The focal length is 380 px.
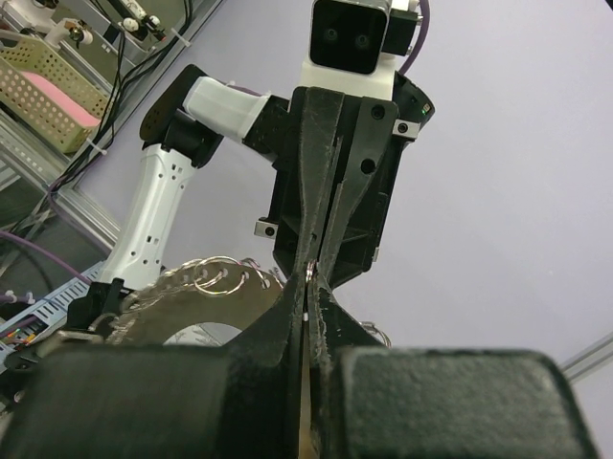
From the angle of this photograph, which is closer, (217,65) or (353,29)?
(353,29)

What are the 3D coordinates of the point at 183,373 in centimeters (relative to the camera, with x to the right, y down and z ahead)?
(-1.1, 1.2, 3.3)

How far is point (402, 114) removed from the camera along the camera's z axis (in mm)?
280

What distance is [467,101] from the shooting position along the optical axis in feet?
2.177

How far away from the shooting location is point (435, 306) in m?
0.787

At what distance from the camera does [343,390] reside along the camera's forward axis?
0.113 feet

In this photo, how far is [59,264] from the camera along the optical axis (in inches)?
24.15

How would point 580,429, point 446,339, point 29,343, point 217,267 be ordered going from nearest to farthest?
point 580,429 < point 217,267 < point 29,343 < point 446,339

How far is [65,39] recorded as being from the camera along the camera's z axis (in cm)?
109.5

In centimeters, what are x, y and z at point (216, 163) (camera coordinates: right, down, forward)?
(-17.9, -13.6, 72.2)

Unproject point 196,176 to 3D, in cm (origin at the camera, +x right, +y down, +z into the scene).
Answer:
(-22.1, -11.2, 73.2)

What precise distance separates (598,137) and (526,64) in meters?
0.188

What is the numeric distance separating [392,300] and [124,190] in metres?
0.594

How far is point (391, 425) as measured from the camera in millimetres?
30

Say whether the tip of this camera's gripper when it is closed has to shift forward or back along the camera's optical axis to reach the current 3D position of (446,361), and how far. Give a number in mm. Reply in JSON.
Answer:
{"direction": "back", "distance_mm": 116}

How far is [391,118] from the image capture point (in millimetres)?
202

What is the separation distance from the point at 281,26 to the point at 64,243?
0.548 metres

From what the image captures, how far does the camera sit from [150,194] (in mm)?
494

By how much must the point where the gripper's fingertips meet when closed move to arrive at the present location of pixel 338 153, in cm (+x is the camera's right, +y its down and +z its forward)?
(1.6, -6.1, 4.9)

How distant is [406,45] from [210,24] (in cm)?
55.5

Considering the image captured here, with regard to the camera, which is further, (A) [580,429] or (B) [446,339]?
(B) [446,339]

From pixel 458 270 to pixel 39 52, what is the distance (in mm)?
1115

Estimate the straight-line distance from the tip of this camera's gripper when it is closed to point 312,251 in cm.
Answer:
2.0

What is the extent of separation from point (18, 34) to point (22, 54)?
4.1cm

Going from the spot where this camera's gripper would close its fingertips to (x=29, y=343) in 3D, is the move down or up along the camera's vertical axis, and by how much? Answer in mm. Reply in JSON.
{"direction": "down", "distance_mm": 125}

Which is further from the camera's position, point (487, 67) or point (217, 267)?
point (487, 67)

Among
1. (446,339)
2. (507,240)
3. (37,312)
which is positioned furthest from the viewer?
(446,339)
